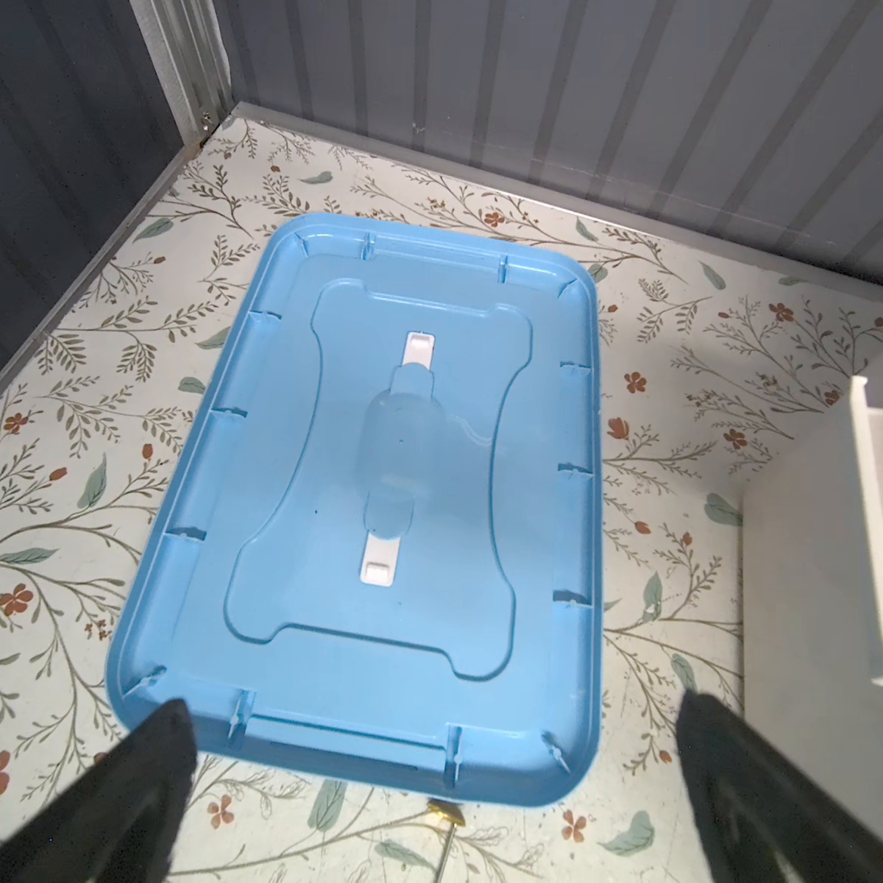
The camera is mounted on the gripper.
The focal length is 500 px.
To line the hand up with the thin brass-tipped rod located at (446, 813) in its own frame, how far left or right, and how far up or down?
0.6 cm right / 16.2 cm down.

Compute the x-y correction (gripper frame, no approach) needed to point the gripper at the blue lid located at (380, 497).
3.1 cm left / 7.3 cm down.

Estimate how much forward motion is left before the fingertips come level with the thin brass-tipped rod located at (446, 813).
7.3 cm.

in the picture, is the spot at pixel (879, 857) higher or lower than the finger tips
Lower.

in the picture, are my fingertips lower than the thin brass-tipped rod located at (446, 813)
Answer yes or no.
No.

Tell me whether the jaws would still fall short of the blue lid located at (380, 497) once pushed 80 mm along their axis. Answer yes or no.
Yes.

